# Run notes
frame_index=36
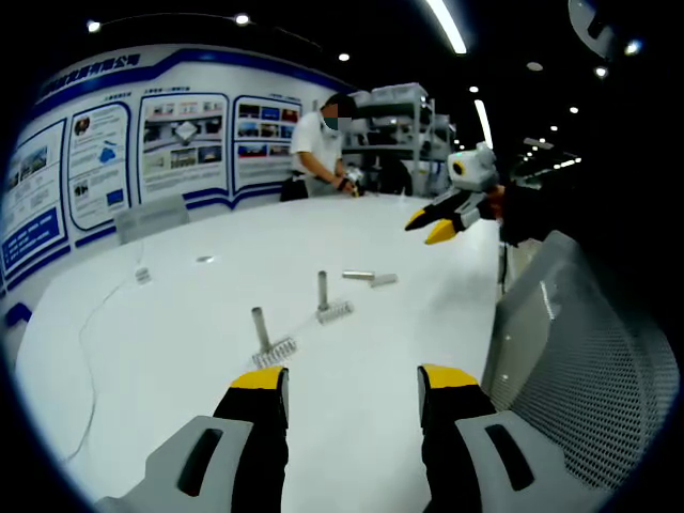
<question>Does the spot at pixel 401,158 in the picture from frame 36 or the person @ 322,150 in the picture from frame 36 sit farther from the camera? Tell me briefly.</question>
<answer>I think the spot at pixel 401,158 in the picture from frame 36.</answer>
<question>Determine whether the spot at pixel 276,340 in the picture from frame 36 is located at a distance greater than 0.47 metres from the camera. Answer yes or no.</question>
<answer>No.</answer>
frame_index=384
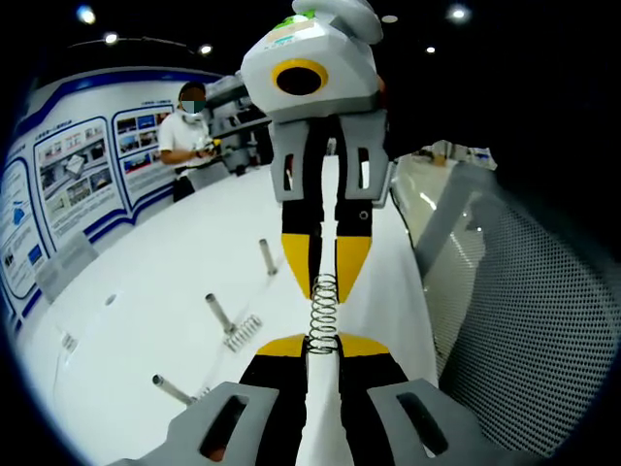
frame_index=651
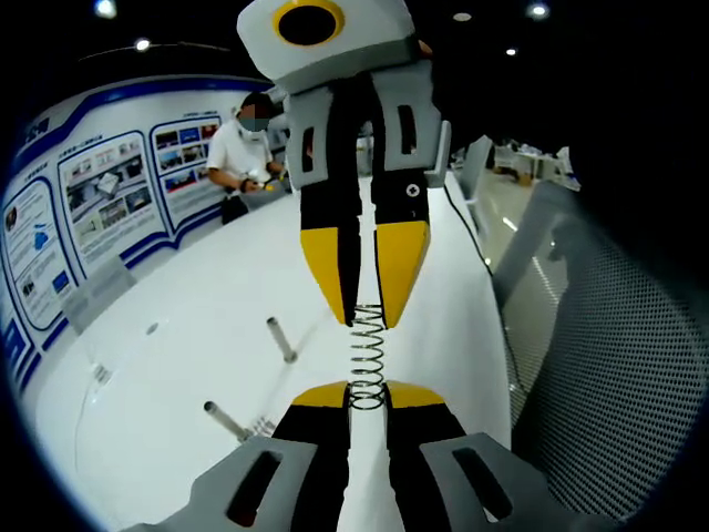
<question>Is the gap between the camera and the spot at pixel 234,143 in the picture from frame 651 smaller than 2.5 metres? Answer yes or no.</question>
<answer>Yes.</answer>
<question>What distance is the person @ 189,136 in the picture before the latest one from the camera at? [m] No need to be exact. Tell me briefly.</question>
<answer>1.1 metres, roughly.</answer>
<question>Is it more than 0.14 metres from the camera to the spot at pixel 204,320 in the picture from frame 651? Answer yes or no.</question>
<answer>Yes.</answer>
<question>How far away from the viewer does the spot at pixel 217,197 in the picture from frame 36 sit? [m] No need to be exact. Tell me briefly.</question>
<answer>Close to 1.9 metres.</answer>
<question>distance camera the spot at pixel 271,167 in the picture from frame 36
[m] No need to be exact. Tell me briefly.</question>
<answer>2.3 metres, roughly.</answer>
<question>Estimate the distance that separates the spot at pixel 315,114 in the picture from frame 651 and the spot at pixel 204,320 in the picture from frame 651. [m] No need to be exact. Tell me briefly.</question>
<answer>Estimated: 0.4 metres.</answer>
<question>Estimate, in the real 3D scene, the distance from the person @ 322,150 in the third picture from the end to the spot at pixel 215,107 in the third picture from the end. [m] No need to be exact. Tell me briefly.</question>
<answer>Close to 1.3 metres.</answer>
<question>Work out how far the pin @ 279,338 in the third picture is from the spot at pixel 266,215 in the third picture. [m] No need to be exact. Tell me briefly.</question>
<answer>Around 1.0 metres, point to point.</answer>
